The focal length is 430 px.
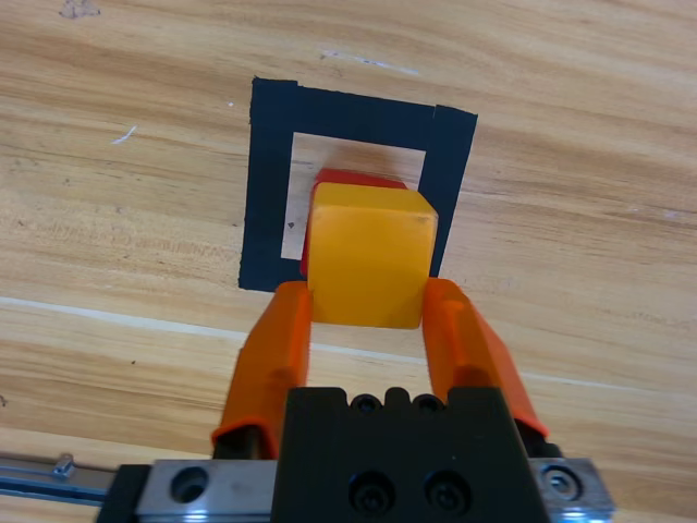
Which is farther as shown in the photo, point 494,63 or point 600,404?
point 600,404

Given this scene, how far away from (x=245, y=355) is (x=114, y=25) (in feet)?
0.54

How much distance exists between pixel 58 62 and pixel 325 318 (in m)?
0.17

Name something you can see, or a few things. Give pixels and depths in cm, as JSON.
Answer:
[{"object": "yellow cube", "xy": [369, 256], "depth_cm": 14.0}]

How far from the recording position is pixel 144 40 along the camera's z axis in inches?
7.27

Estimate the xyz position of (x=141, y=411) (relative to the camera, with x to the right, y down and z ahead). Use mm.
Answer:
(-125, 85, 256)

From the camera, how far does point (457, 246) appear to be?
0.707ft

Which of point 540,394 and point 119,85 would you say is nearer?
point 119,85

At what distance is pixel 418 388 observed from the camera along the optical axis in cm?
24.6

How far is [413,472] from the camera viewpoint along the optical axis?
0.07 metres

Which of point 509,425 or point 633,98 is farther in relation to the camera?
point 633,98

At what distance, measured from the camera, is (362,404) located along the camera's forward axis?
0.273 ft

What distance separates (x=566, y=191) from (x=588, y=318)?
0.07m

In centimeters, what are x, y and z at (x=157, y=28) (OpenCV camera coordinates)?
(-8.3, -10.5, 18.3)

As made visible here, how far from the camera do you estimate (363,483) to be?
68mm

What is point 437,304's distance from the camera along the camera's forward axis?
129 mm

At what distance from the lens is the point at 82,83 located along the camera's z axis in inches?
7.53

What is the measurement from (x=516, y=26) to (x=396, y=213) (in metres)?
0.11
